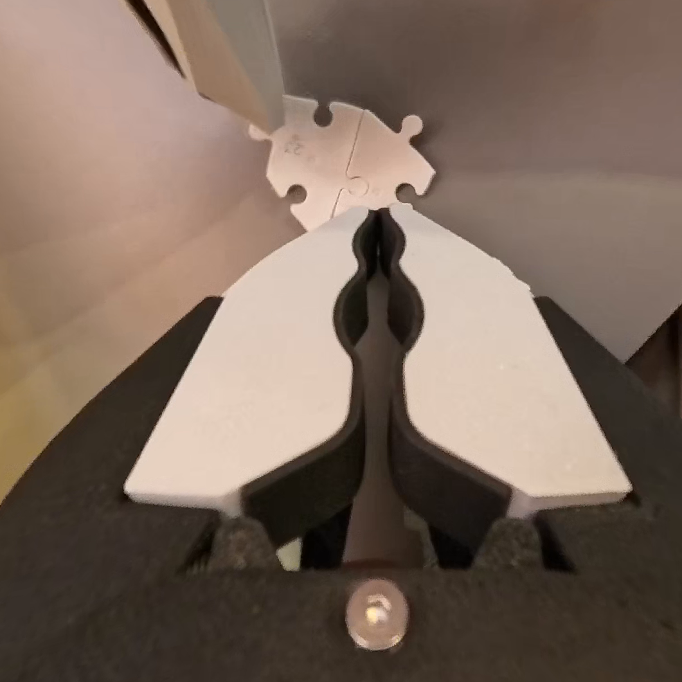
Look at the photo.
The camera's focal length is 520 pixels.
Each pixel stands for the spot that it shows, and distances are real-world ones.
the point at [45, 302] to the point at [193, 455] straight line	111 mm
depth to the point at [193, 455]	73 mm
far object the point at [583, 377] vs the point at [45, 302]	The point at [45, 302]
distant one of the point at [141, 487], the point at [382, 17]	The point at [382, 17]
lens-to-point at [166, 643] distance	54 mm
